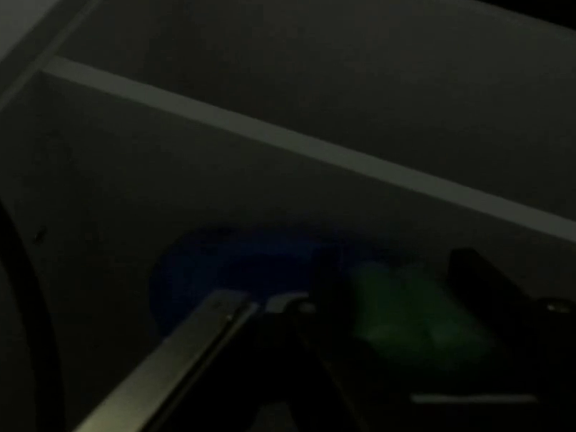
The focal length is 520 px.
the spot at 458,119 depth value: 27.4 centimetres.
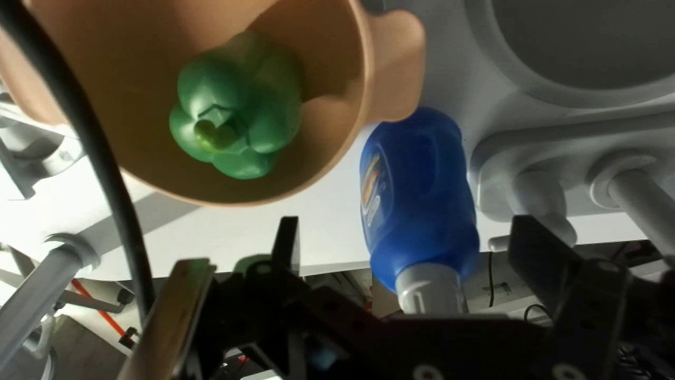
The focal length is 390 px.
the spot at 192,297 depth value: 9.8 centimetres.
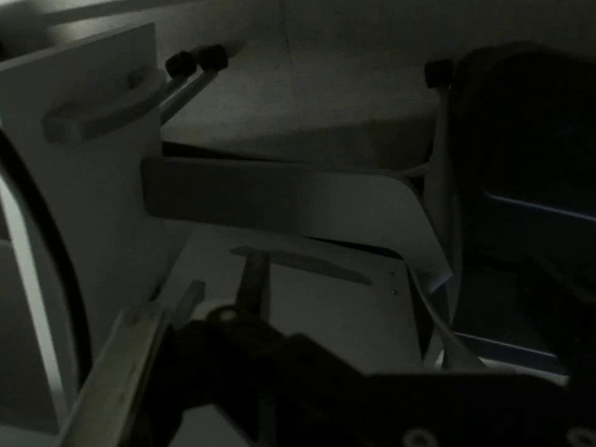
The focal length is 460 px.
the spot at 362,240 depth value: 36.0 centimetres.
